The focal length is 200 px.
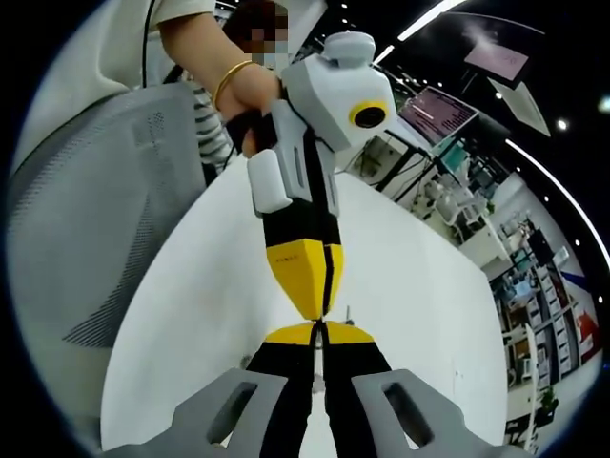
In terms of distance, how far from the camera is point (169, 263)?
7.45 inches

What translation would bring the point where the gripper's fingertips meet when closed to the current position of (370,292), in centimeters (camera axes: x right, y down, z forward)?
(8.9, 3.6, 19.1)

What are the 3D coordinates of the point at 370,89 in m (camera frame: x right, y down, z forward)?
(0.035, -0.090, 0.099)

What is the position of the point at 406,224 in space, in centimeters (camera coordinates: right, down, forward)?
(26.2, -2.5, 53.5)

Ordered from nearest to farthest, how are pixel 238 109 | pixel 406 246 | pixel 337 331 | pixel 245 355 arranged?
pixel 337 331, pixel 238 109, pixel 245 355, pixel 406 246

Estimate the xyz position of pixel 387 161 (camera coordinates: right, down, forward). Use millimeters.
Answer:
(761, -747, 1920)

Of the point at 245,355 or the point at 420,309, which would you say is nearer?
the point at 245,355

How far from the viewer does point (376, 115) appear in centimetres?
11.8

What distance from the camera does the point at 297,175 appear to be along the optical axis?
110 millimetres

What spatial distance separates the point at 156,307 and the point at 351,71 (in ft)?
0.87

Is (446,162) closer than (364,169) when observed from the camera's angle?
Yes

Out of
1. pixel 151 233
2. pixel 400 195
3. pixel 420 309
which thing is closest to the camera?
pixel 151 233

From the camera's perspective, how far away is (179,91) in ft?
0.53

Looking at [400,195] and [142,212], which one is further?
[400,195]

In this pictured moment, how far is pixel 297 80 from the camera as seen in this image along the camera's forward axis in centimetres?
9.9

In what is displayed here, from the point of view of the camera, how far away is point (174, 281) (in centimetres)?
18.3

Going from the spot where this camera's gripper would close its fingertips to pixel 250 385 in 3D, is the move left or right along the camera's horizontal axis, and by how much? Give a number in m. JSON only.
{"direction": "left", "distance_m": 0.025}

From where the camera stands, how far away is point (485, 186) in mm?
3964

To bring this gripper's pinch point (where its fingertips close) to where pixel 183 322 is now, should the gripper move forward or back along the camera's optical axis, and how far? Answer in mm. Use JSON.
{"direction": "forward", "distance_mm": 37}

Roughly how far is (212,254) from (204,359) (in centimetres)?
12.7

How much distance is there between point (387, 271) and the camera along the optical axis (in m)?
0.37

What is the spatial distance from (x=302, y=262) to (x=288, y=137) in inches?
2.74

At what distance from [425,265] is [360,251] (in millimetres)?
227

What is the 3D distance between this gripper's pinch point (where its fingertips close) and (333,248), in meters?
0.05

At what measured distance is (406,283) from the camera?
0.38 m

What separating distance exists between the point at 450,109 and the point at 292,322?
78.4cm

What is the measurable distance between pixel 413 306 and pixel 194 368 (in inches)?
14.74
